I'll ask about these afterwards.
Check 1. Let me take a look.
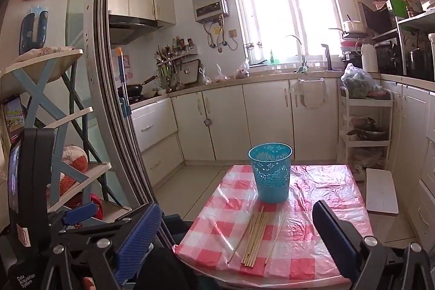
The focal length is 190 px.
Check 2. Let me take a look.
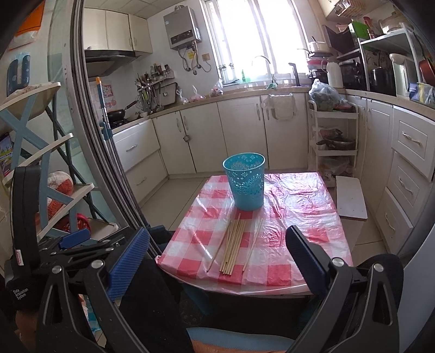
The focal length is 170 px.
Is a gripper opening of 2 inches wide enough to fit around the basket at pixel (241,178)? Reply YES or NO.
NO.
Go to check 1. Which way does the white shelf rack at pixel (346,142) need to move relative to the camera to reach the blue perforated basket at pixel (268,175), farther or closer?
Closer.
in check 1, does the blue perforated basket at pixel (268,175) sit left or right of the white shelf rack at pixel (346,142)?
Left.
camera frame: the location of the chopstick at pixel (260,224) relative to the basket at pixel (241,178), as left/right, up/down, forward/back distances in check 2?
2.4 inches right, 5.4 inches down, 0.0 inches back.
